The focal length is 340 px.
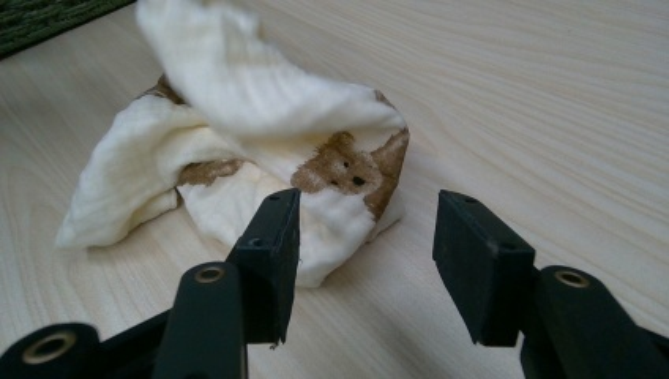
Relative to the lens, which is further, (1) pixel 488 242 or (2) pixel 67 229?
(2) pixel 67 229

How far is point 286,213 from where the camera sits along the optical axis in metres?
0.084

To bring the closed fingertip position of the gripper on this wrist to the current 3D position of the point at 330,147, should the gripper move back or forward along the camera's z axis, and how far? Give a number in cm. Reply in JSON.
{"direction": "forward", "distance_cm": 2.8}

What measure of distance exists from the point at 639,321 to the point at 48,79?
392 mm

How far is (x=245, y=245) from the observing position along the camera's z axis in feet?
0.227

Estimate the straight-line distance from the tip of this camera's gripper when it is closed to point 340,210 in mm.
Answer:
22

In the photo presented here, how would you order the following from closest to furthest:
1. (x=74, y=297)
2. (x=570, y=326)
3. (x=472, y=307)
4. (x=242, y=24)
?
1. (x=570, y=326)
2. (x=472, y=307)
3. (x=242, y=24)
4. (x=74, y=297)

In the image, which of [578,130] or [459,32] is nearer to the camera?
[578,130]

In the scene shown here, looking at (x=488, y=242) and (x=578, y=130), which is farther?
(x=578, y=130)

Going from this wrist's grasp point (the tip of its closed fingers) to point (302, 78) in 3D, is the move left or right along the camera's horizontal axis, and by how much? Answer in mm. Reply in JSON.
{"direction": "left", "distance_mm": 21}

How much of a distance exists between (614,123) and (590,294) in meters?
0.171

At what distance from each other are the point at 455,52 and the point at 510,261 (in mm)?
204

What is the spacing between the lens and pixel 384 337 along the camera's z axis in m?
0.133

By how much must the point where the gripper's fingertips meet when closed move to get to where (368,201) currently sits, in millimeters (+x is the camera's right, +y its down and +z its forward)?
(5, -2, 23)

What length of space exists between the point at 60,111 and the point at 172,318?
264 mm

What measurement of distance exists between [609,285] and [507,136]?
0.278 ft

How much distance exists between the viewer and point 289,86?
13.4 cm

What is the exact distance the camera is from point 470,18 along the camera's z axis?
0.839ft

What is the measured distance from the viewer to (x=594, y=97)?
196mm

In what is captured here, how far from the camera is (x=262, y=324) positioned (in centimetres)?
7.2

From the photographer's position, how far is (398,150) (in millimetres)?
141

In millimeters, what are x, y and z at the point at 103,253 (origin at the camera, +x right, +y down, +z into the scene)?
(-115, 32, 169)

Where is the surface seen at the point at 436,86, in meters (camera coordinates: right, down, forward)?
(0.064, -0.065, 0.215)

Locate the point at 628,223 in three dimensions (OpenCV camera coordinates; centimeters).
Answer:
(13.0, 1.5, 15.0)

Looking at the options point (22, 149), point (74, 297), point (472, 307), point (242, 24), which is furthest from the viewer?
point (22, 149)

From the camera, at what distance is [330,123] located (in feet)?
0.439
